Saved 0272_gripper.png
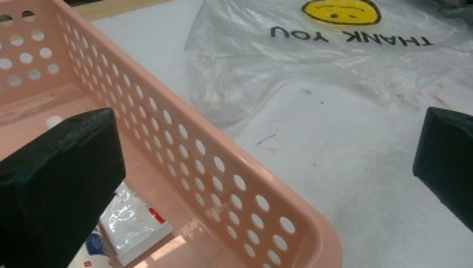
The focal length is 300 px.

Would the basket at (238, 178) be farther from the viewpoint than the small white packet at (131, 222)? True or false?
False.
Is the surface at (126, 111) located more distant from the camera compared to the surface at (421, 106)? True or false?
False.
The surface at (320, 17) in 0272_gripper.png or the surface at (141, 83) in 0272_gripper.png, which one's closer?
surface at (141, 83) in 0272_gripper.png
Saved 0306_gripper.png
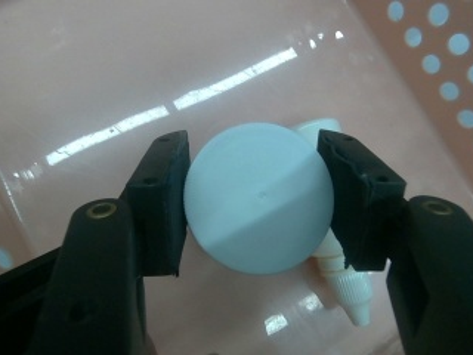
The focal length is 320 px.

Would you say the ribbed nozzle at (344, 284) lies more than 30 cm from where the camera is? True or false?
False.
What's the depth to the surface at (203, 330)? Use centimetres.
13.9
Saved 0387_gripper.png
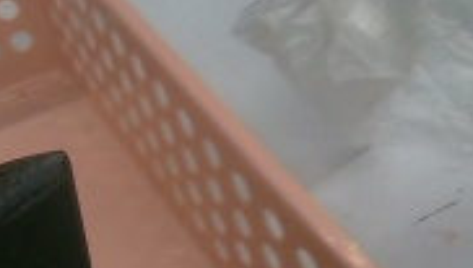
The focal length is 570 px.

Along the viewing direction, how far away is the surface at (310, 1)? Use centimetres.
17.9
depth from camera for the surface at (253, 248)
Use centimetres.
16.6
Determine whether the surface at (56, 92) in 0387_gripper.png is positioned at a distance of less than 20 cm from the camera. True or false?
False.
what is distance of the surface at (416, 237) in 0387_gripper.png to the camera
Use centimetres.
21.7
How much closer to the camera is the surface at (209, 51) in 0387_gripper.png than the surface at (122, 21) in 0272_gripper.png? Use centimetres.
8.7
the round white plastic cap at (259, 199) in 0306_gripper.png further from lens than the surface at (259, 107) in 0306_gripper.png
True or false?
False.
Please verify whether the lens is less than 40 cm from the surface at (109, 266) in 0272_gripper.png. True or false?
True.
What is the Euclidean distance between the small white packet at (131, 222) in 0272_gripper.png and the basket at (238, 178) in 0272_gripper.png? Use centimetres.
8.6
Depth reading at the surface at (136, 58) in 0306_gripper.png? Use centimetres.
15.4
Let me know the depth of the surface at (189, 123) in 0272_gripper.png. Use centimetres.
15.6
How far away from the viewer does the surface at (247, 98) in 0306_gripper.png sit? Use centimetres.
15.7
